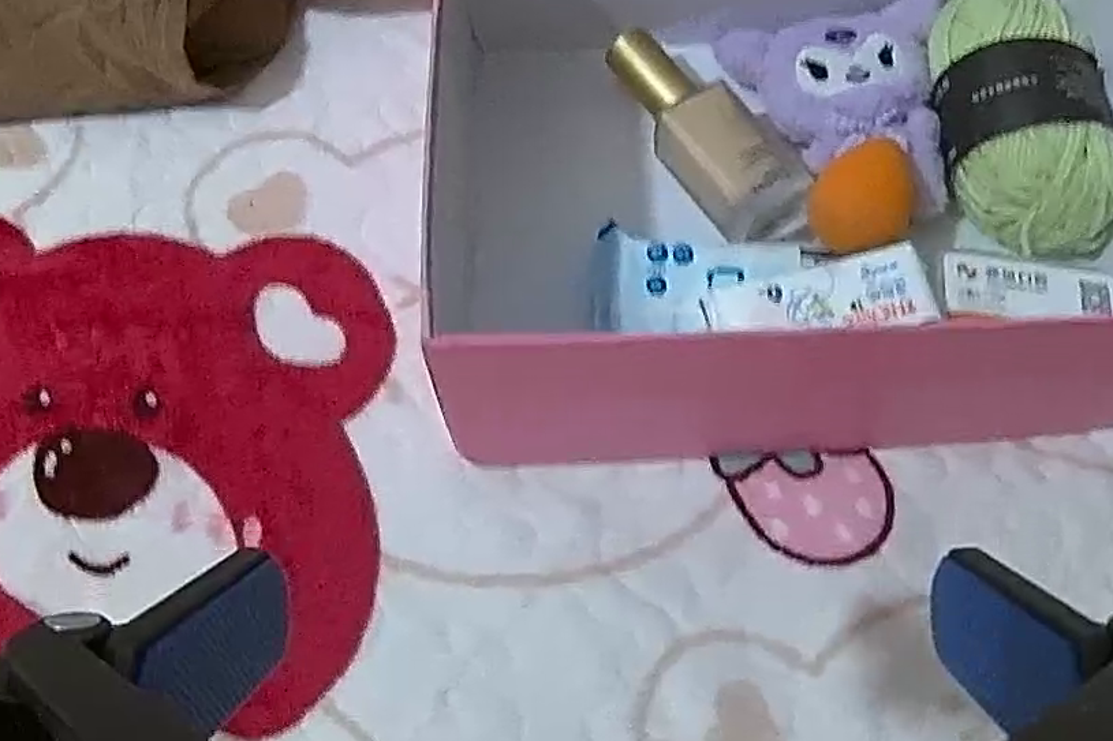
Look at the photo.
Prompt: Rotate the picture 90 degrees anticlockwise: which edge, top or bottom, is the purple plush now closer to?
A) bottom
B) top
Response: B)

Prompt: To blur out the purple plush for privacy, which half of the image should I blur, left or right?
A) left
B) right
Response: B)

